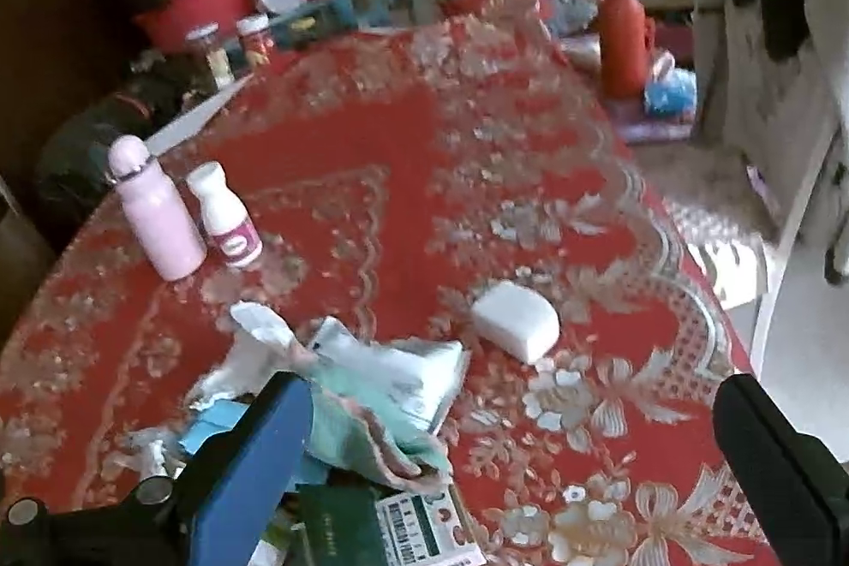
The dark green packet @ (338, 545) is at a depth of 23cm.
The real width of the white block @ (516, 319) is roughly 7cm.
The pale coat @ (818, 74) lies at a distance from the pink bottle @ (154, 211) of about 87cm.
